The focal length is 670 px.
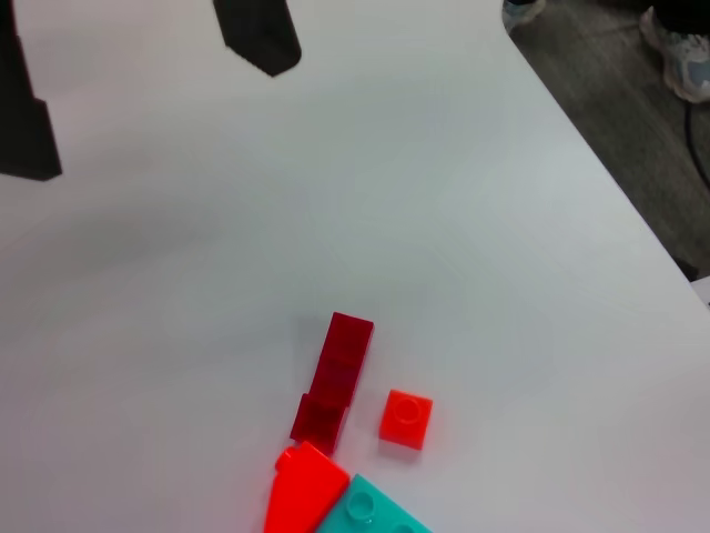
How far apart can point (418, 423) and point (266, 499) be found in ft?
0.186

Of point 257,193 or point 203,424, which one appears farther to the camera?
point 257,193

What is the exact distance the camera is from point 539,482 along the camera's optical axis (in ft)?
0.743

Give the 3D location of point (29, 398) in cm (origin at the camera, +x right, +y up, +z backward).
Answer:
(-11.5, -4.6, -24.8)

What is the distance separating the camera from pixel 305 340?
256 mm

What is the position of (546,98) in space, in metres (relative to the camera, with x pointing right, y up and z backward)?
(0.093, 0.080, -0.317)

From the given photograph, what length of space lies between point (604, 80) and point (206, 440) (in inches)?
53.80

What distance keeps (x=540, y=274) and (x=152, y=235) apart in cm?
15.9

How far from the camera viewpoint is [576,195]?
0.942 feet

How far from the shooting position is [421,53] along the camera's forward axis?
1.100ft

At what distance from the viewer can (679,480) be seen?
22.6 cm

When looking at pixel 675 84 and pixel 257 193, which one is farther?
pixel 675 84

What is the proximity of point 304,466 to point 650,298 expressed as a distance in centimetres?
14.6

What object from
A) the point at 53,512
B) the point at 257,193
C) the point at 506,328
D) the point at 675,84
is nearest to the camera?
the point at 53,512

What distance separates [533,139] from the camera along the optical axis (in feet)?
0.998

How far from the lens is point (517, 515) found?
0.726ft

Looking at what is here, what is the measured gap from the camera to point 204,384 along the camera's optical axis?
0.814ft

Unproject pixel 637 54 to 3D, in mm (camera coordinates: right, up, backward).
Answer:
(606, 451, -1427)

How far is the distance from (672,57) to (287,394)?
1.327 metres

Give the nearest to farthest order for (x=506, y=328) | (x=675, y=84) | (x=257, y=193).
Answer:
1. (x=506, y=328)
2. (x=257, y=193)
3. (x=675, y=84)

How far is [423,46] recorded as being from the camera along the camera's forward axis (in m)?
0.338

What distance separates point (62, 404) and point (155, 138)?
0.423 feet

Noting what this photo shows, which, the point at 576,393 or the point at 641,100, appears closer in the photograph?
the point at 576,393
